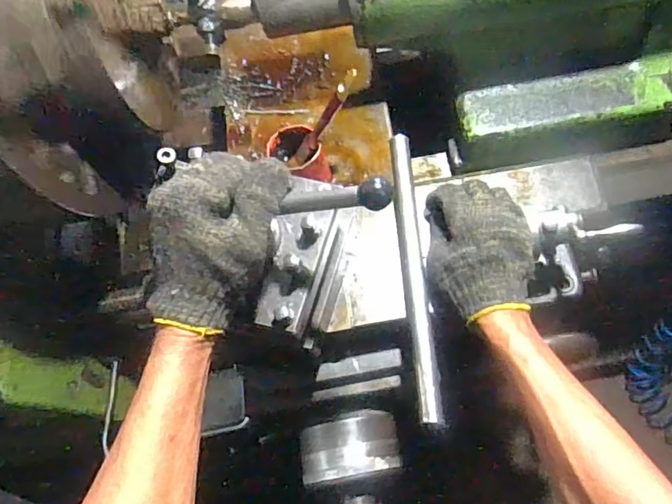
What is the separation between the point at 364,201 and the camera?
1.224ft

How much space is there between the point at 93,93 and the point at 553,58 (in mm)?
529

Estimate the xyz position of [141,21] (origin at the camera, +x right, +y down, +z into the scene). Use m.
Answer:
(-0.196, -0.240, 0.594)

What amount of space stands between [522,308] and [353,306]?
0.17m

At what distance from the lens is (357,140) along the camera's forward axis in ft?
2.25

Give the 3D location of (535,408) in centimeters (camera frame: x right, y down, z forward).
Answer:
(15.7, 12.3, 39.7)

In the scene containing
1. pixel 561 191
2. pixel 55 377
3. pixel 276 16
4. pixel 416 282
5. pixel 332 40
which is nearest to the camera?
pixel 416 282

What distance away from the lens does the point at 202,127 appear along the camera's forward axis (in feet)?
3.22

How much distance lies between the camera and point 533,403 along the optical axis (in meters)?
0.40

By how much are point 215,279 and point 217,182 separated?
0.07 meters

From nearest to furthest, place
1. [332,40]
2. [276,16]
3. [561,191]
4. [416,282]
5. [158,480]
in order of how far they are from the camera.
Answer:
[158,480] → [416,282] → [276,16] → [561,191] → [332,40]

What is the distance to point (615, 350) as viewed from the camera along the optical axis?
1.27 m

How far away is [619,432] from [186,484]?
303mm

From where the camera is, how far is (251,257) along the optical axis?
38.1 centimetres

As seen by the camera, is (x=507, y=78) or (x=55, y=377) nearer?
(x=507, y=78)

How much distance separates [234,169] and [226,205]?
0.03 m

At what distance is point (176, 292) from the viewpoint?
38.9 centimetres

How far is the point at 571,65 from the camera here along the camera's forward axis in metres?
0.67

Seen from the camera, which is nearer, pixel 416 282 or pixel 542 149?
pixel 416 282

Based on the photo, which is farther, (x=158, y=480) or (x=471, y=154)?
(x=471, y=154)

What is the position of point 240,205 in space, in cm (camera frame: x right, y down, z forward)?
(-6.3, -3.2, 38.3)

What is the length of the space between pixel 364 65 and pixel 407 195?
25.8cm

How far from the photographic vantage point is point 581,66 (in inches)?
26.30
